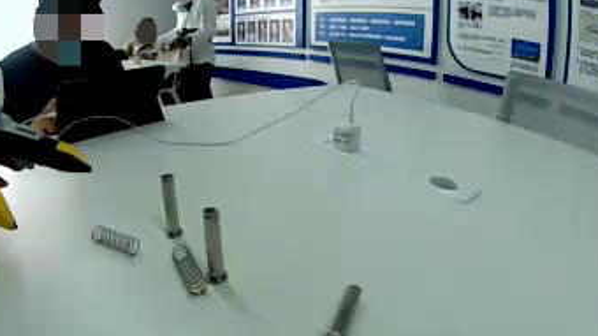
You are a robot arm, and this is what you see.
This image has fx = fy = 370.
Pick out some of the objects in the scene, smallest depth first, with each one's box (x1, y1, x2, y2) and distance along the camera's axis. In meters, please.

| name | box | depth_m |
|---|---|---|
| metal pin | [202, 208, 227, 285] | 0.270 |
| metal spring | [172, 243, 208, 296] | 0.289 |
| metal spring | [91, 225, 141, 257] | 0.309 |
| metal pin | [162, 174, 183, 239] | 0.330 |
| white power adapter | [332, 123, 361, 153] | 0.534 |
| black laptop | [56, 65, 165, 142] | 0.650 |
| gray mesh chair | [329, 42, 392, 91] | 2.031 |

